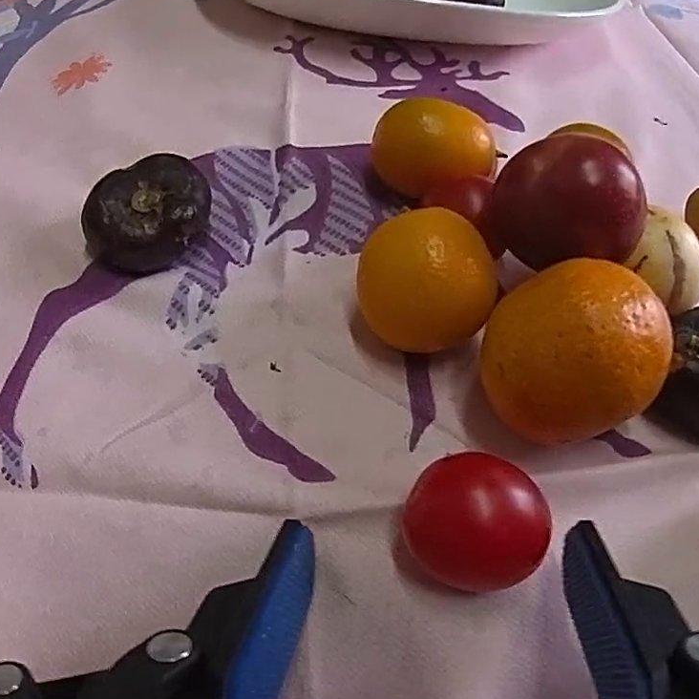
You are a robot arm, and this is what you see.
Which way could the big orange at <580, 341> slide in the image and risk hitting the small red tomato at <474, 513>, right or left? left
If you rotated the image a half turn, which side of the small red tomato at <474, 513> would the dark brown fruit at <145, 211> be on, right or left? right
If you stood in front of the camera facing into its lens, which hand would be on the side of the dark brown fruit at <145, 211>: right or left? right
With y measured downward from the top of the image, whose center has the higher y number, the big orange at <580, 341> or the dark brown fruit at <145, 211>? the big orange
